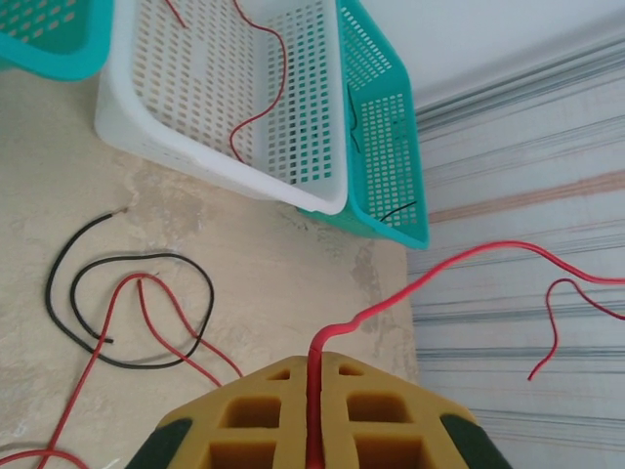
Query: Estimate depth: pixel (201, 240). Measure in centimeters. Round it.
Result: 38 centimeters or so.
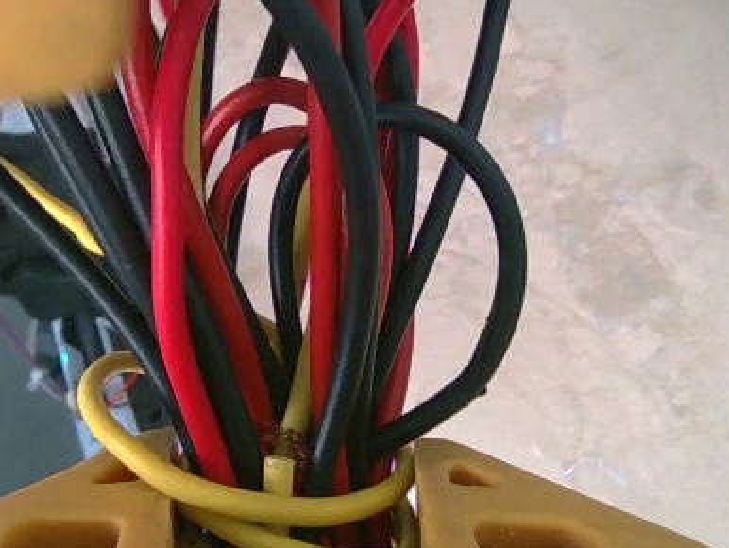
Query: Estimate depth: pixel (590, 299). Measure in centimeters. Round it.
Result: 38 centimeters or so.
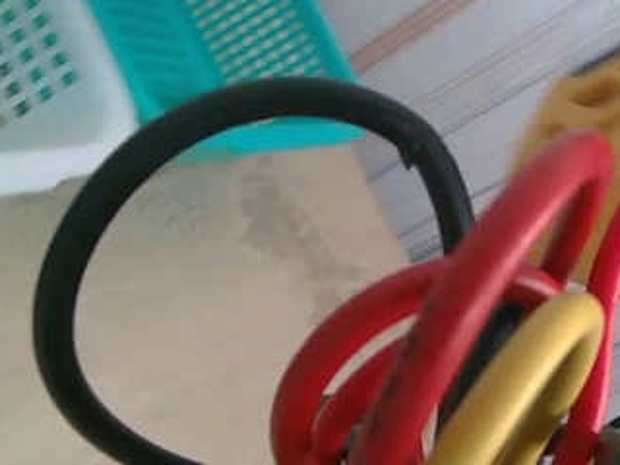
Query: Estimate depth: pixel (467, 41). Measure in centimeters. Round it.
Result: 79 centimeters or so.
